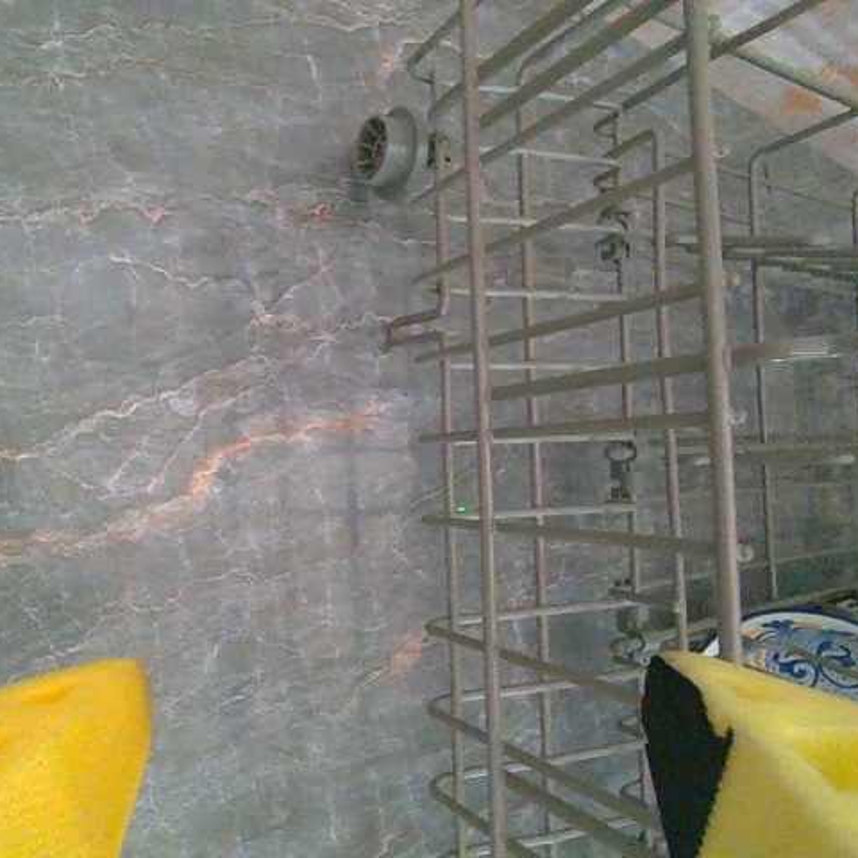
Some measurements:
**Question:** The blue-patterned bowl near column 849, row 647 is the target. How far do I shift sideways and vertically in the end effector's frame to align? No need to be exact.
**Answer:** right: 8 inches / down: 6 inches

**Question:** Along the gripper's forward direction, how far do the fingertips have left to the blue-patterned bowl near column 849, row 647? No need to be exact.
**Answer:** 7 inches

